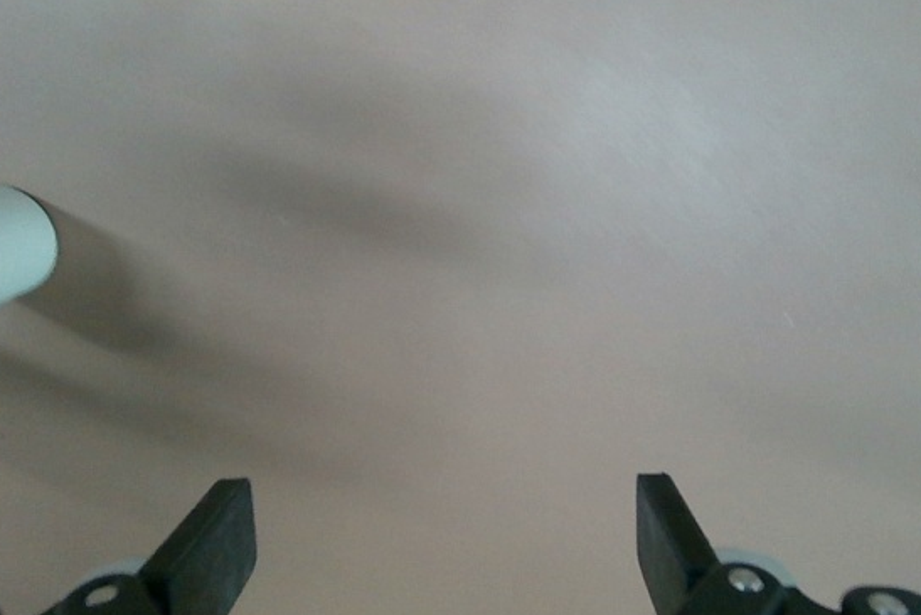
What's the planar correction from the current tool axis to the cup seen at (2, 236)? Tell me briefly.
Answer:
Go 28.8 centimeters left and 4.0 centimeters up.
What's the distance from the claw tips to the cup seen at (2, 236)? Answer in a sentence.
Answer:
The cup seen at (2, 236) is located 37.9 centimeters from the end effector's fingertips.
